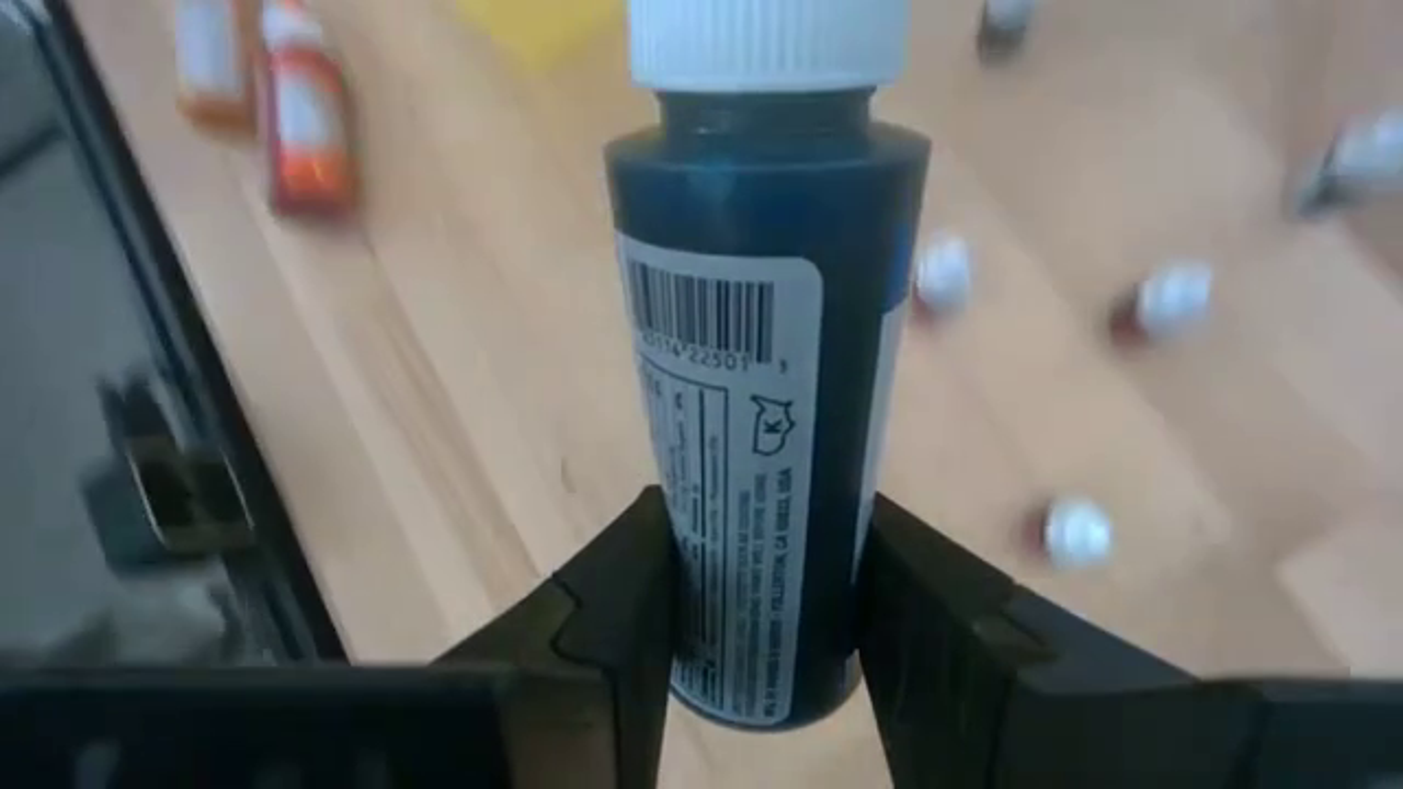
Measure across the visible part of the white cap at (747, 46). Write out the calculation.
Actual size ≈ 2.3 cm
Edge pixels: (632, 46), (904, 46)
Size in pixels = 904 − 632 = 272 px
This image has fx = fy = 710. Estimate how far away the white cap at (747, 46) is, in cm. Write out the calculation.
Depth = focal length × actual size / size in pixels = 710 × 2.3 / 272 = 6.0 cm
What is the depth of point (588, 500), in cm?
29.3
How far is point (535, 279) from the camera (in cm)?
31.4
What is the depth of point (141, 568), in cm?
26.8
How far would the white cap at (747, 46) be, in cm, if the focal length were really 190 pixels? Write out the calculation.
Depth = focal length × actual size / size in pixels = 190 × 2.3 / 272 = 1.6 cm
